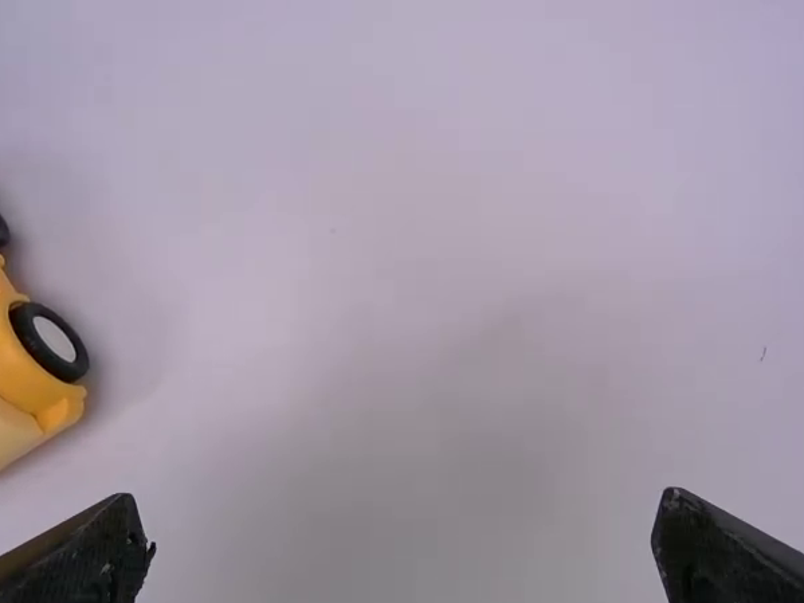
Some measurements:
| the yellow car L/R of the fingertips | Left. |
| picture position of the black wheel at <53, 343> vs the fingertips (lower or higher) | Higher. |
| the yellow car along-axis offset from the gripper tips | 5.0 cm. |
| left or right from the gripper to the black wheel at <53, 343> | Left. |
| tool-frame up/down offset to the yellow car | Up 0.6 cm. |
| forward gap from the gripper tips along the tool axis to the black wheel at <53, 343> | 6.2 cm. |
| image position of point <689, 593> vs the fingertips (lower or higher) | Lower. |
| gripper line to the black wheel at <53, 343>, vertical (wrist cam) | Up 0.4 cm. |
